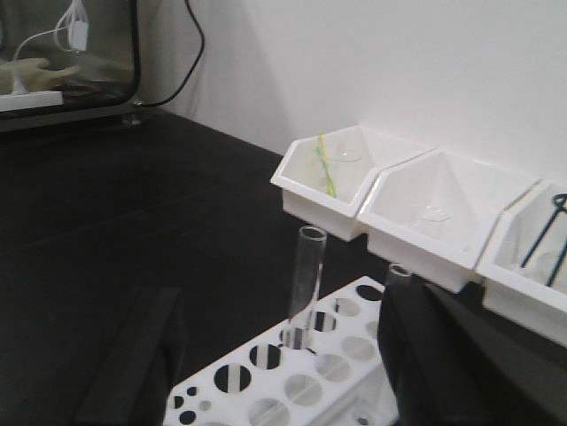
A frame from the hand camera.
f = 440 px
depth to point 172,351 = 9.8 centimeters.
point-to-point distance point 299,144–point 86,106 = 53.3 centimeters.
point 486,398 ↔ point 229,242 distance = 58.9 centimeters.
straight-line distance point 386,226 to point 172,351 = 49.9 centimeters.
distance to point 229,242 minus distance to point 260,294 = 10.5 centimeters.
range to point 486,398 = 7.6 centimeters.
distance camera to point 86,106 = 95.8 centimeters.
point 299,144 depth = 70.0 centimeters.
